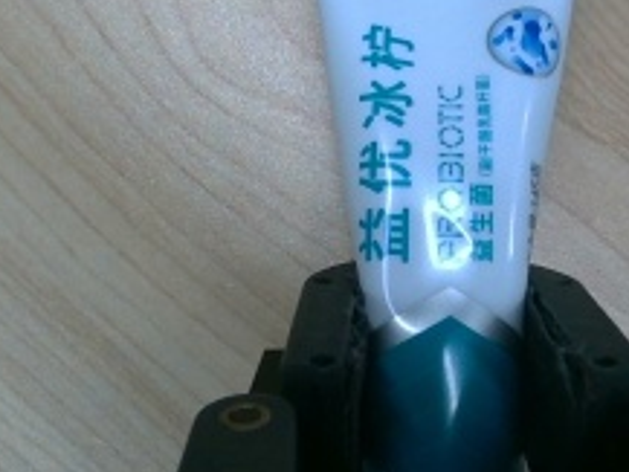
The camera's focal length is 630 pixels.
Input: How far off is the point at 404,91 from whoever took this picture?
Output: 0.083 m
Input: How far off is the point at 401,334 from whoever took this picture?
Output: 0.080 m
Input: How far off is the point at 610,73 from whoever took this picture?
Output: 0.112 m
